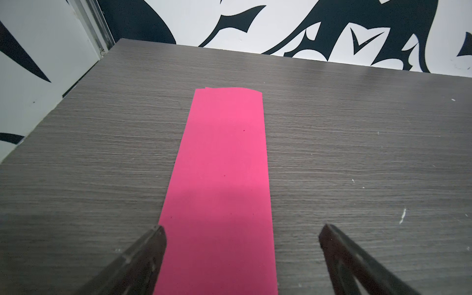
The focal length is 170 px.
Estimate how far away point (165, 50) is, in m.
0.350
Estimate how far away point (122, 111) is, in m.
0.224
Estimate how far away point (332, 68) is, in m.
0.384
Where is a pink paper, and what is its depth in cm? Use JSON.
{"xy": [215, 219], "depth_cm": 15.3}
